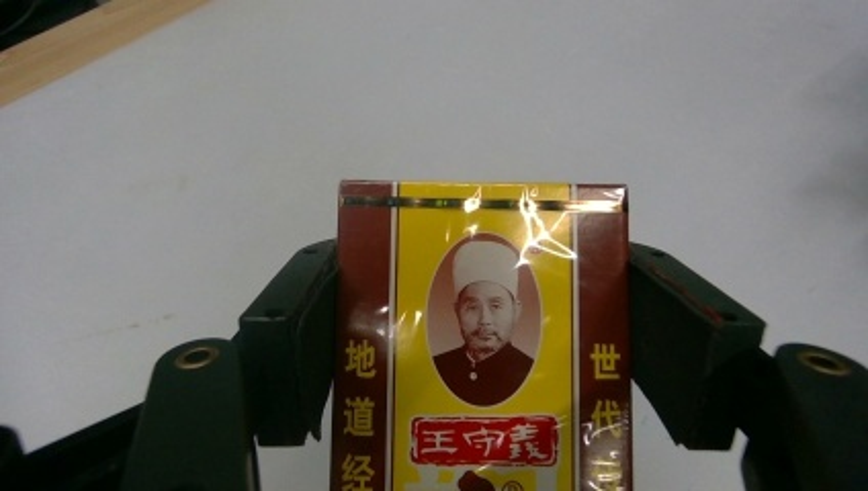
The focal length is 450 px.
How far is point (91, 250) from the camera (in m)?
0.200
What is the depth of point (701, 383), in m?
0.067
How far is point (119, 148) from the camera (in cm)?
22.8
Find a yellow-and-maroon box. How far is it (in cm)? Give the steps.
Position in the image: (484, 367)
Endpoints: (338, 336), (627, 336)
Apparent size = 627 - 338 = 289 px
True size ≈ 5.3 cm
Depth = focal length · true size / apparent size = 450 · 5.3 / 289 = 8.3 cm
